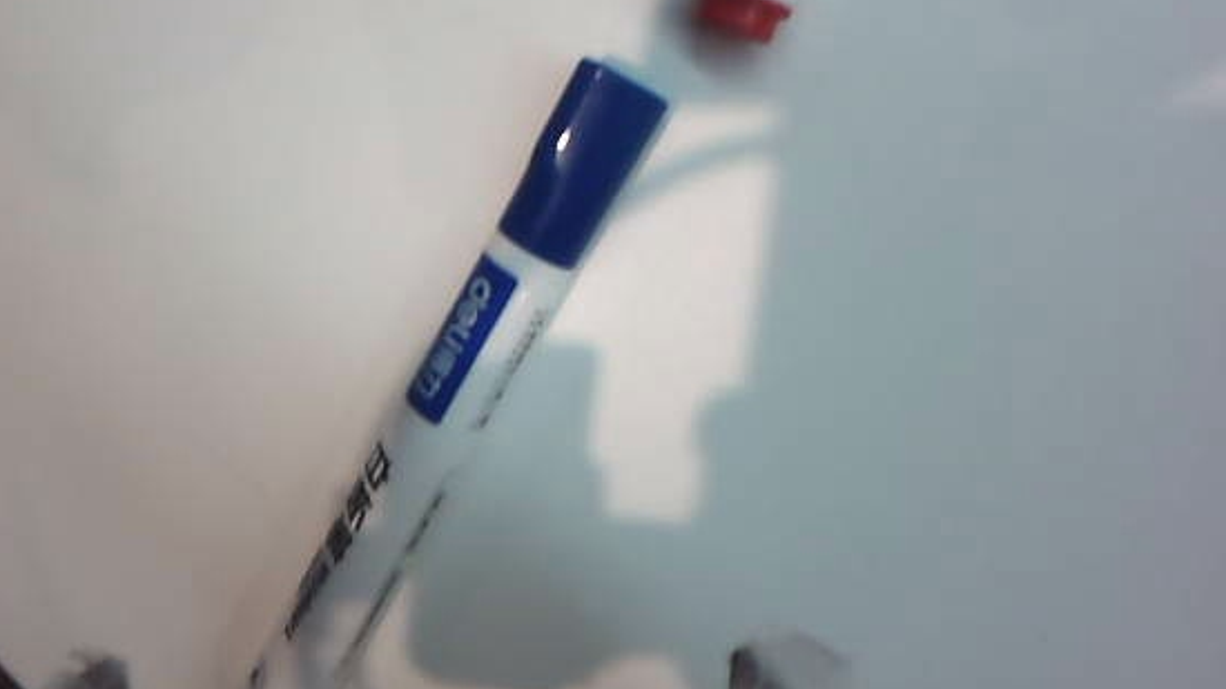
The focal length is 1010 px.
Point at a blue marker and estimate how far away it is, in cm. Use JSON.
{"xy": [605, 123], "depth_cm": 15.7}
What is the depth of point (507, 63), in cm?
17.4
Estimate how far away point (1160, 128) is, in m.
0.15
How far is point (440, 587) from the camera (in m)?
0.19
